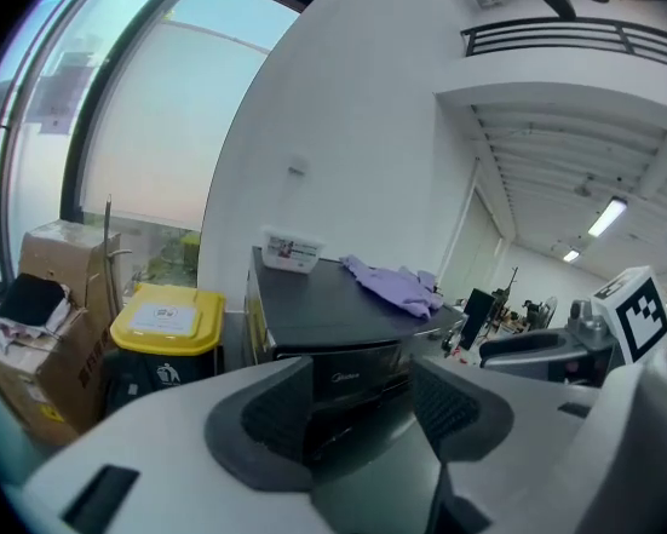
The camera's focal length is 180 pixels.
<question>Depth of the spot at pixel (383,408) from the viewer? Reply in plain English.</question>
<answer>Roughly 317 mm from the viewpoint.</answer>
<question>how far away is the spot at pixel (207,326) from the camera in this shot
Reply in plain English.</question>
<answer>Roughly 570 mm.</answer>
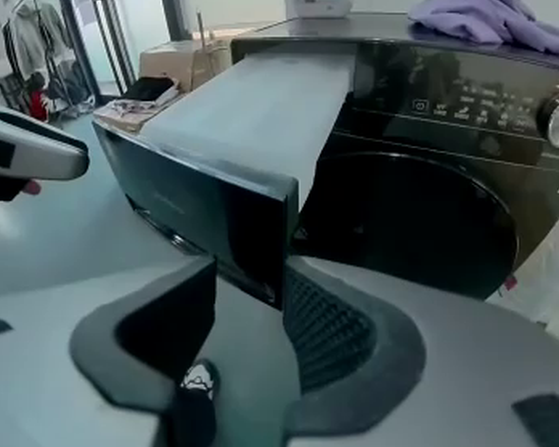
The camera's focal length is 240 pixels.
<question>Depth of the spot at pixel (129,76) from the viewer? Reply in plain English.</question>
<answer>Roughly 1722 mm from the viewpoint.</answer>
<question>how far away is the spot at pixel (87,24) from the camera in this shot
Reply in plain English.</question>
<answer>Roughly 1415 mm.</answer>
